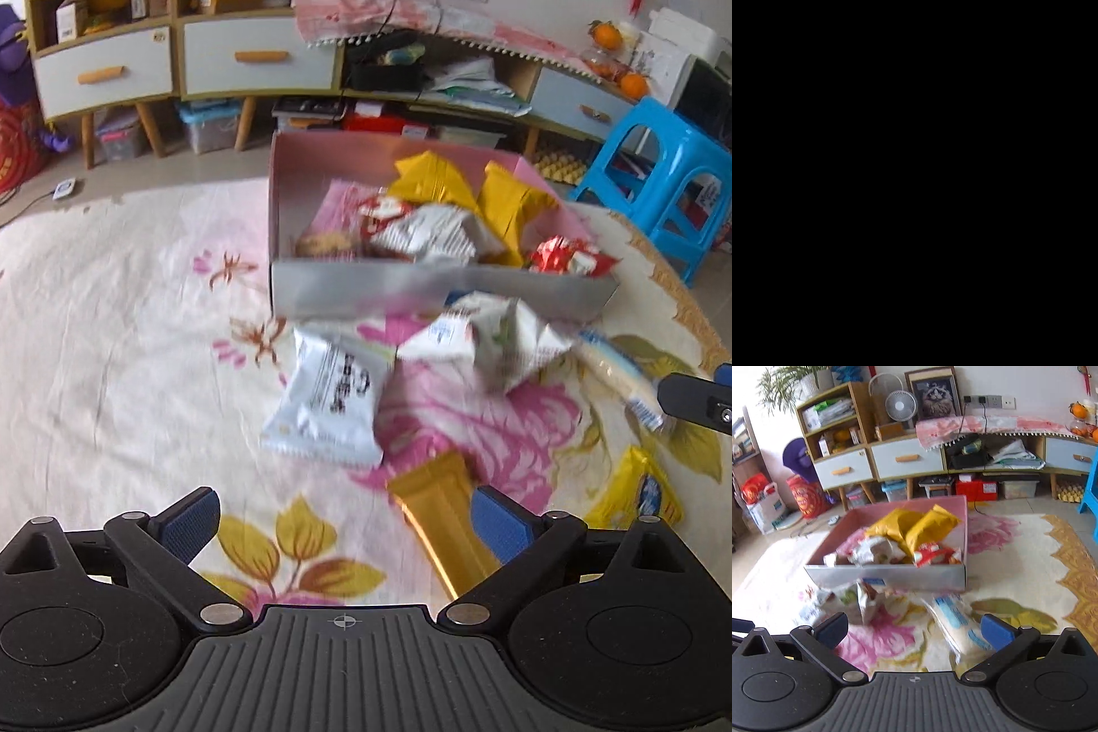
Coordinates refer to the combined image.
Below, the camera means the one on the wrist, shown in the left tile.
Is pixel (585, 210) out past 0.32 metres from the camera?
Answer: yep
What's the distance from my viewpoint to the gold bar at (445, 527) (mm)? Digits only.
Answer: 187
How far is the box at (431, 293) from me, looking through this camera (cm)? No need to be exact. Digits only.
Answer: 26
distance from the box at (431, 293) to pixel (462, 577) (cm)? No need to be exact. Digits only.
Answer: 16
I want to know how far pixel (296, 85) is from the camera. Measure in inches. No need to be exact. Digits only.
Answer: 34
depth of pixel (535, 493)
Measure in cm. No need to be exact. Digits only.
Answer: 21
